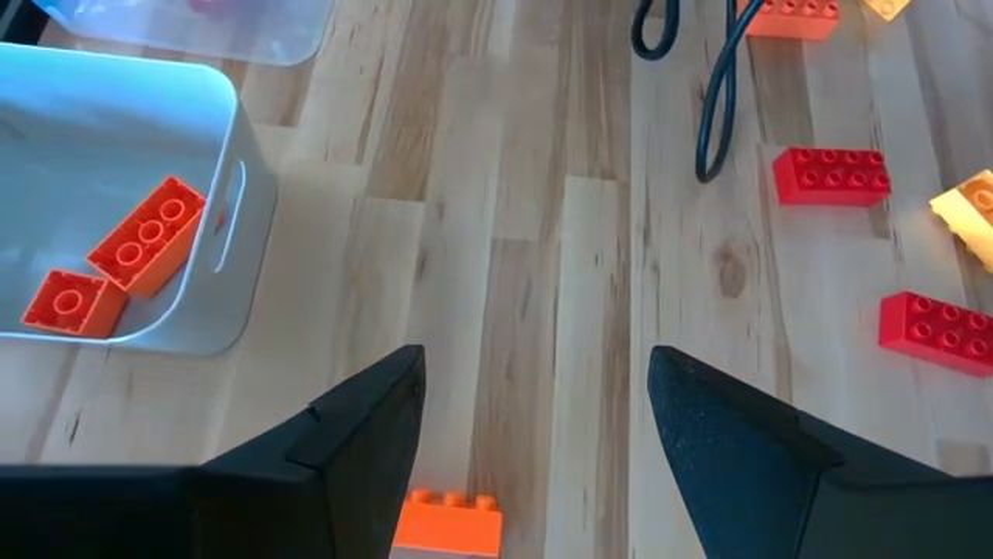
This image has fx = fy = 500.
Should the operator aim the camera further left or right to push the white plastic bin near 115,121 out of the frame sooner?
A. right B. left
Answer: A.
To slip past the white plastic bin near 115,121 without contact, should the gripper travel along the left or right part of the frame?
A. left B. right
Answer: B.
